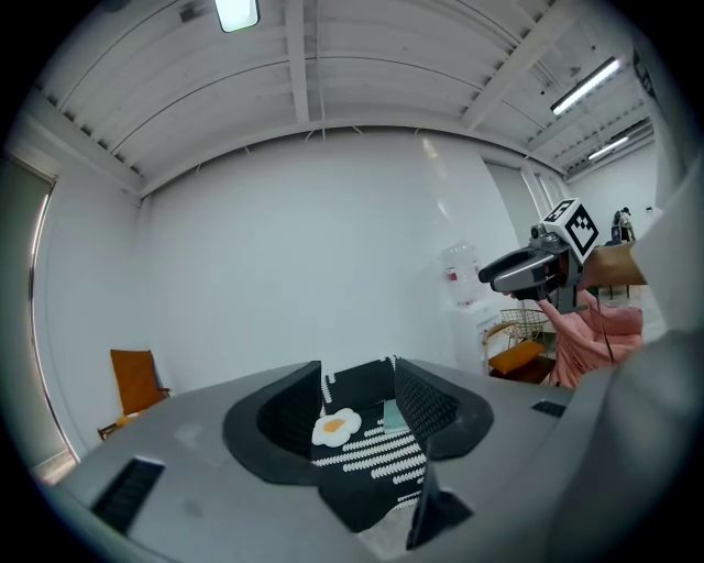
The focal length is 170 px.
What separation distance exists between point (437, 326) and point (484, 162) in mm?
2420

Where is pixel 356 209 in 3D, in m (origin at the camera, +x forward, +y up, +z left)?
(1.260, 0.581, -0.023)

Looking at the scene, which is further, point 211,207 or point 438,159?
point 438,159

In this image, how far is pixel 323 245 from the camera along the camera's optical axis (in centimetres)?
119.8

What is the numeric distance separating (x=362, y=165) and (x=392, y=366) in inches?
66.53

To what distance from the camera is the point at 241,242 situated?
111.7 centimetres

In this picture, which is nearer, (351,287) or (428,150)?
(351,287)

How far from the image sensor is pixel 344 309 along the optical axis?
1173 millimetres

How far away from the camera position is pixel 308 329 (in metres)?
1.12

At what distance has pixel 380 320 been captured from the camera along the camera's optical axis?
3.930 feet

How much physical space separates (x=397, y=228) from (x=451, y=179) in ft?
3.10

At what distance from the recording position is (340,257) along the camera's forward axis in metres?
1.21

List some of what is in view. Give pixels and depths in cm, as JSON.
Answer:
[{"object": "egg pillow", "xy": [337, 426], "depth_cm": 80.6}]

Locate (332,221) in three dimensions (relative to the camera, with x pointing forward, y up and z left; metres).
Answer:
(1.224, 0.465, 0.164)

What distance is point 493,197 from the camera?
1.53 meters

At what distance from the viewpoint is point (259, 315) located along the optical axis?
1.09 meters

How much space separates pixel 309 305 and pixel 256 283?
1.394ft
